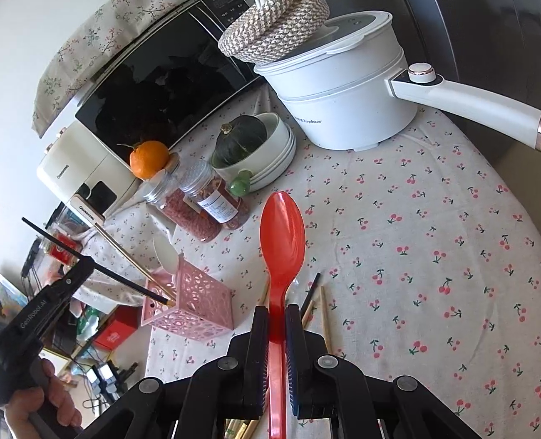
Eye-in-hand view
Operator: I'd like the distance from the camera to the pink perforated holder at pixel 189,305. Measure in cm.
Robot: 26.9
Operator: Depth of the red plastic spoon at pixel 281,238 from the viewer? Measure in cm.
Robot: 12.6
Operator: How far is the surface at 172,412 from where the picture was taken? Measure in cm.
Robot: 5.7
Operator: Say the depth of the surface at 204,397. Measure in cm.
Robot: 5.7
